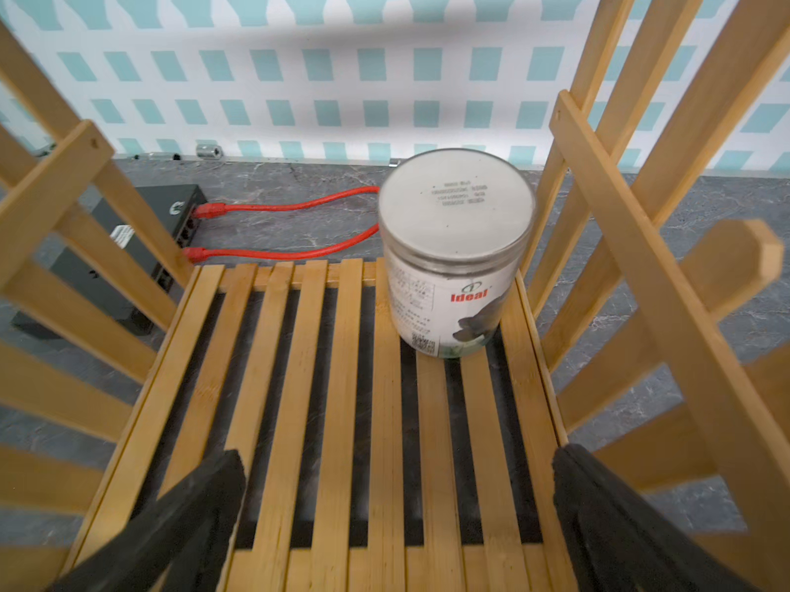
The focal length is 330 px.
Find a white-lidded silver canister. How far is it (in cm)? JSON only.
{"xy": [457, 200], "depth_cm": 18.5}
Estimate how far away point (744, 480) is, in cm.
9.0
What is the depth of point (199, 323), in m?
0.27
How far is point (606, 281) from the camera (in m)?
0.17
